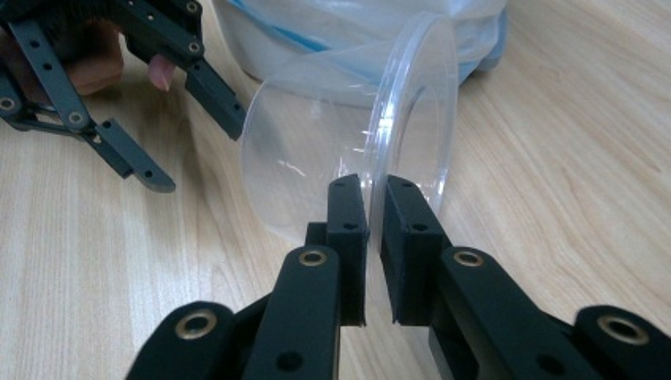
Operator: How far back from the lens is pixel 322,24? Measure in centimetres.
Robot: 18.2
Operator: Please tell me the depth of pixel 214,222 as seen from the camera. Measure in centimetres.
Robot: 20.7
Operator: Give me the range from the camera to pixel 603,216. Measure in centimetres.
Robot: 20.7
Operator: How much distance lies between pixel 214,222 and pixel 322,24, point to point? Measure in centimetres.
Robot: 12.8
Operator: From the camera, how far is pixel 602,277? Measure in centimetres.
Robot: 18.7
